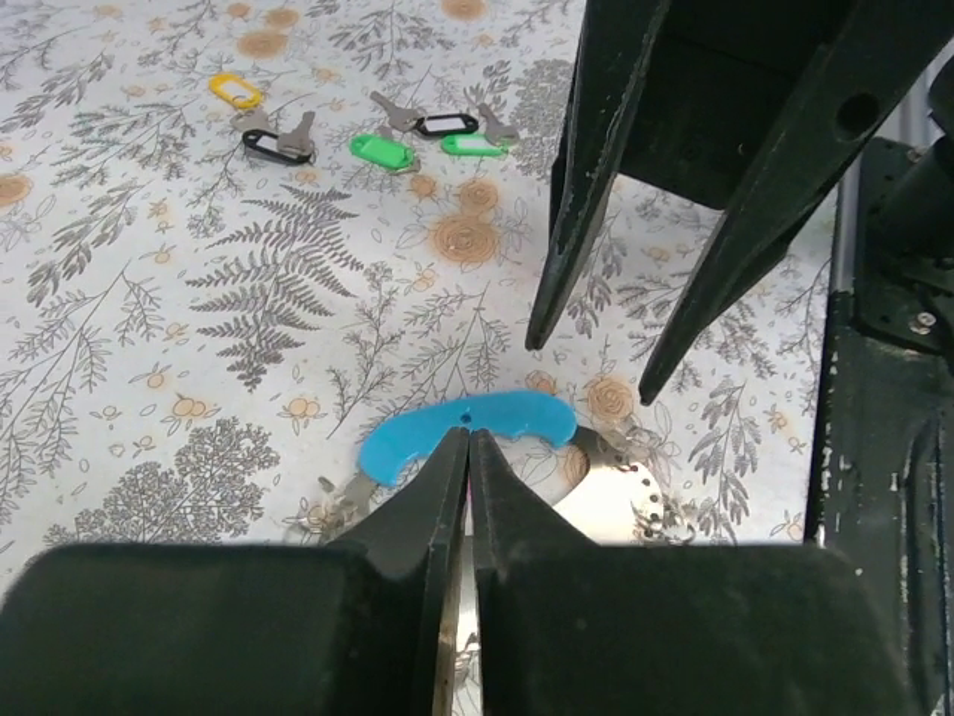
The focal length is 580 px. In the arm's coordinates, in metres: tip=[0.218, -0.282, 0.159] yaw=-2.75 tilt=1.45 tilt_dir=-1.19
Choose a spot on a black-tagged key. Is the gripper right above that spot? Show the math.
Black-tagged key: pixel (438, 126)
Spot straight below the gripper: (448, 574)
Gap right in the picture ≈ -0.016 m
Gap up in the picture ≈ 0.315 m
Picture right, in the arm's axes = (cos(yaw), sin(yaw)) = (cos(-2.75), sin(-2.75)) = (-0.924, -0.382)
Picture up, in the arm's axes = (-sin(yaw), cos(yaw)) = (0.382, -0.924)
Move = gap right × picture right + gap up × picture up = -0.016 × (-0.924, -0.382) + 0.315 × (0.382, -0.924) = (0.135, -0.285) m
Goal = tip + move = (0.218, -0.282) + (0.135, -0.285) = (0.353, -0.567) m
Distance to move = √(0.135² + (-0.285)²) = 0.315 m
Lined up (within 0.02 m)? 0.315 ≥ 0.02, so no
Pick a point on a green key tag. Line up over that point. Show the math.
Green key tag: pixel (392, 155)
Spot straight below the gripper: (448, 574)
Gap right in the picture ≈ -0.048 m
Gap up in the picture ≈ 0.280 m
Picture right, in the arm's axes = (cos(yaw), sin(yaw)) = (cos(-2.75), sin(-2.75)) = (-0.924, -0.382)
Picture up, in the arm's axes = (-sin(yaw), cos(yaw)) = (0.382, -0.924)
Move = gap right × picture right + gap up × picture up = -0.048 × (-0.924, -0.382) + 0.280 × (0.382, -0.924) = (0.151, -0.240) m
Goal = tip + move = (0.218, -0.282) + (0.151, -0.240) = (0.369, -0.522) m
Distance to move = √(0.151² + (-0.240)²) = 0.284 m
Lined up before the move (within 0.02 m)? 0.284 ≥ 0.02, so no
